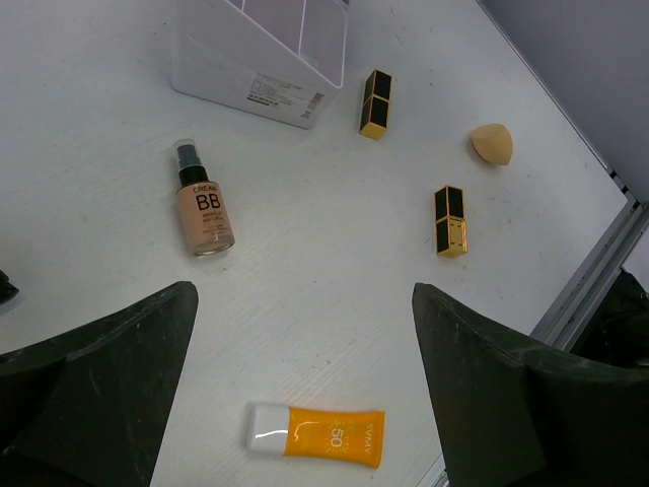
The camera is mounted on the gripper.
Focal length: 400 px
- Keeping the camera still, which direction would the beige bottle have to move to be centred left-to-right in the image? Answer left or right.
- right
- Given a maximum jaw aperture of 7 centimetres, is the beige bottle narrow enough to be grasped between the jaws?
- yes
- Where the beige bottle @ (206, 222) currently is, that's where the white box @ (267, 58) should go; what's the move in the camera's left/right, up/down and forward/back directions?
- left: 4.6 centimetres, then down: 13.2 centimetres, then back: 0.7 centimetres
